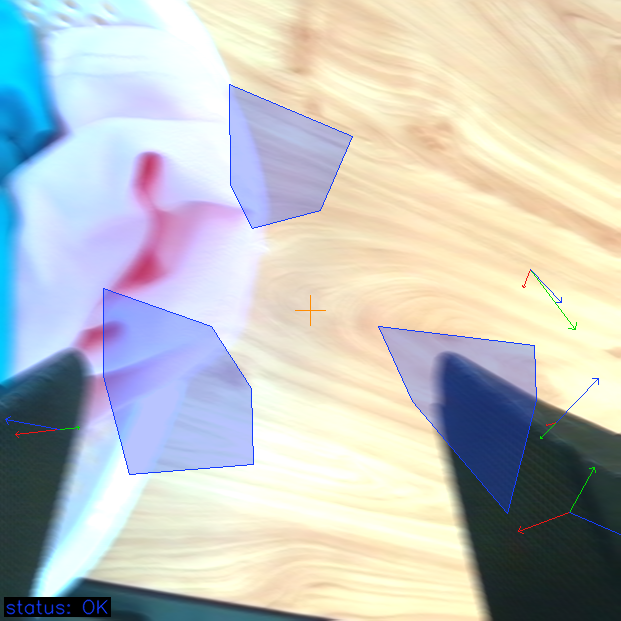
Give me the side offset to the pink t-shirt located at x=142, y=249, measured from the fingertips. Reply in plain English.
Maybe 3.8 centimetres to the left.
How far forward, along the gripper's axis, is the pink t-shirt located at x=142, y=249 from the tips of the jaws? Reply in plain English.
Something like 5.1 centimetres.
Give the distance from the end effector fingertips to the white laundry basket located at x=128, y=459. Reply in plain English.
roughly 8.2 centimetres
